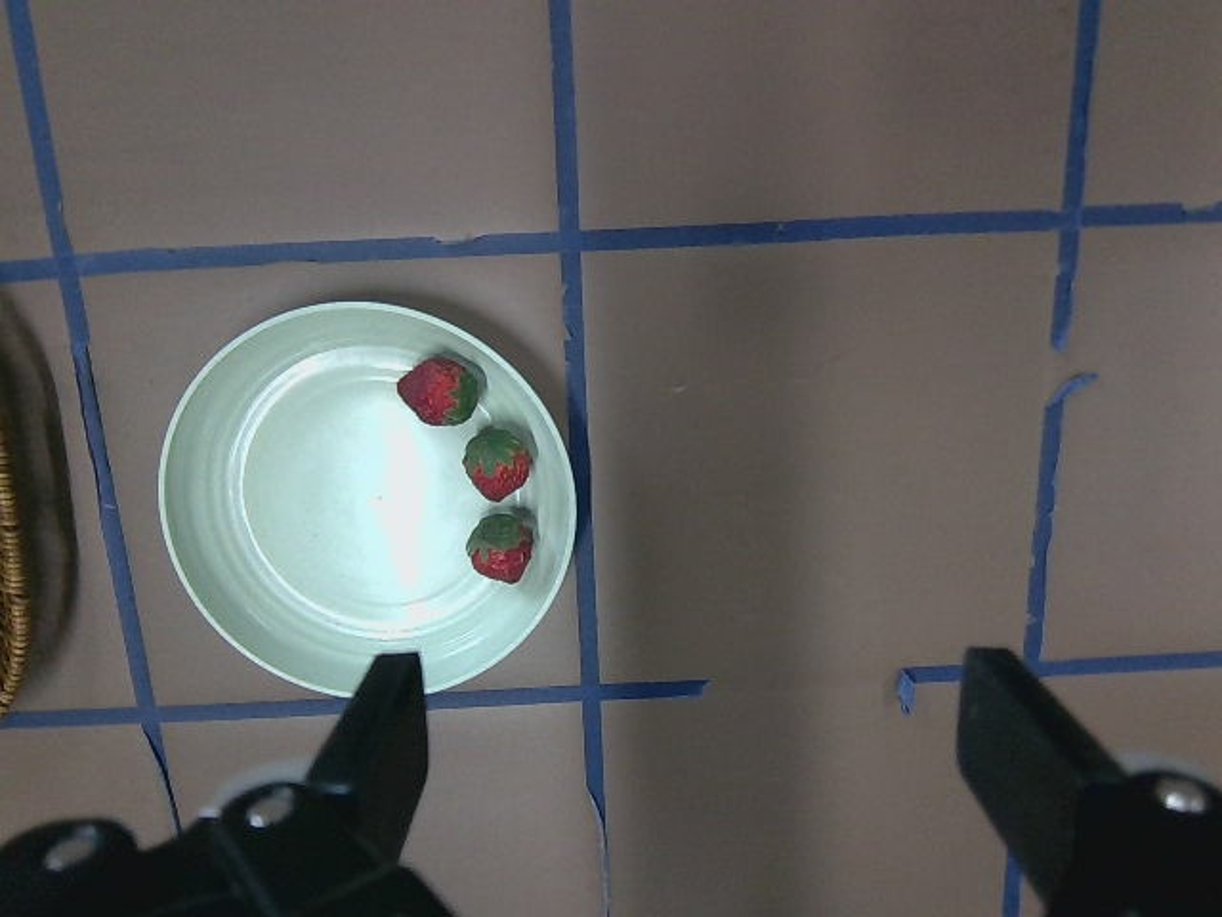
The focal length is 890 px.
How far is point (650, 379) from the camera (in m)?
0.439
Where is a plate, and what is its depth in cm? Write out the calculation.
Pixel: (308, 514)
Opposite edges: (160, 507), (574, 489)
Apparent size = sqrt((574 - 160)**2 + (507 - 489)**2) = 414 px
Real size ~ 19.7 cm
Depth = focal length * real size / apparent size = 890 * 19.7 / 414 = 42.4 cm
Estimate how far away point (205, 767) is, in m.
0.488
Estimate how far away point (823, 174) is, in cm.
41.6
